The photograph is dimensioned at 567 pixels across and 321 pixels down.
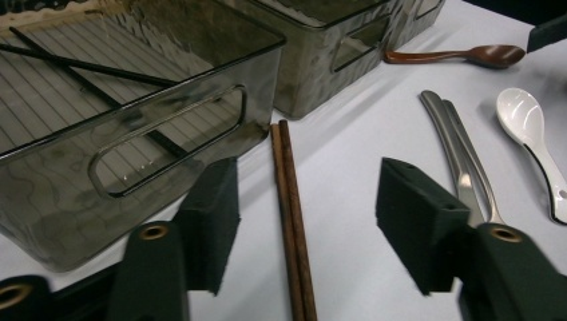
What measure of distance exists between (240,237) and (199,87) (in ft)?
0.28

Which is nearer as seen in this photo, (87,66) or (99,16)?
(87,66)

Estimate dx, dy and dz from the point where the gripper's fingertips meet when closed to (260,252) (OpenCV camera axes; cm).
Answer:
(-2.3, 4.4, 4.9)

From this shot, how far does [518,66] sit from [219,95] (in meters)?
0.39

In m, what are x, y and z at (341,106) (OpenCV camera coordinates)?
(0.051, -0.048, 0.256)

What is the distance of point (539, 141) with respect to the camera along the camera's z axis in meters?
0.24

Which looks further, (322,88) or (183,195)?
(322,88)

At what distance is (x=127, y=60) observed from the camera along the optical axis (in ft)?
0.84

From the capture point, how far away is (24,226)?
107 millimetres

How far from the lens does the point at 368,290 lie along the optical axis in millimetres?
156

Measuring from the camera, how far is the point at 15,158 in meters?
0.09

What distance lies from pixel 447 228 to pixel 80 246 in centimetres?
15.2

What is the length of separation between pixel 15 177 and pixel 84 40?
23.1 centimetres

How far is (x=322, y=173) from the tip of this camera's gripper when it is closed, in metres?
0.09

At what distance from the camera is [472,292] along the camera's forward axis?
6.4 centimetres

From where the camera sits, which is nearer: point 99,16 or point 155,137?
point 155,137

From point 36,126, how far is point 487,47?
44.8cm

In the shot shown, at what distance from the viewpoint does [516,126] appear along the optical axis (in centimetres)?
25.2

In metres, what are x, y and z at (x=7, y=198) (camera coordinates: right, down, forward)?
(-0.091, 0.012, 0.095)

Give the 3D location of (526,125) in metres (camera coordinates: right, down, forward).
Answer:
(0.213, -0.031, 0.253)

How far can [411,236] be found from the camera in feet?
0.26

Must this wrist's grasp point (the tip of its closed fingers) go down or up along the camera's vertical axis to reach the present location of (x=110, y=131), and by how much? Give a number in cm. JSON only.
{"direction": "up", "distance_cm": 1.9}

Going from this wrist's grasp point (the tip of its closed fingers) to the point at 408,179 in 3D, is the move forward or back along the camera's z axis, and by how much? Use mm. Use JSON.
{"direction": "back", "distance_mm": 31}

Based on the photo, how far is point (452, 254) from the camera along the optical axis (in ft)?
0.23

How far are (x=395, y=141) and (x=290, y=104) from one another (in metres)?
0.09

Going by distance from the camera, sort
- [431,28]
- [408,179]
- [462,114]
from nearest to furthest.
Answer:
1. [408,179]
2. [462,114]
3. [431,28]

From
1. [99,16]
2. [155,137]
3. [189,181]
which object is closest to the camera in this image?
[189,181]
